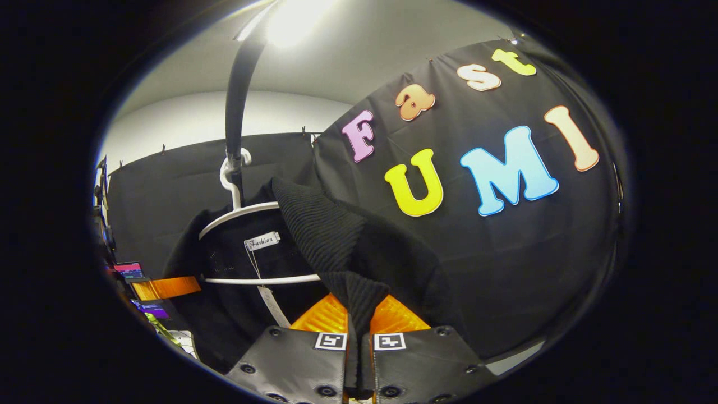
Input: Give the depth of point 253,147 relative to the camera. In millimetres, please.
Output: 1041
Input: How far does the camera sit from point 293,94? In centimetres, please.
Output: 224.8
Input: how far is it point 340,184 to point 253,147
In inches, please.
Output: 27.8
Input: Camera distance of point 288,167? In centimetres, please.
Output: 117.3
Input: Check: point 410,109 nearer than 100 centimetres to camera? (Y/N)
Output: Y.
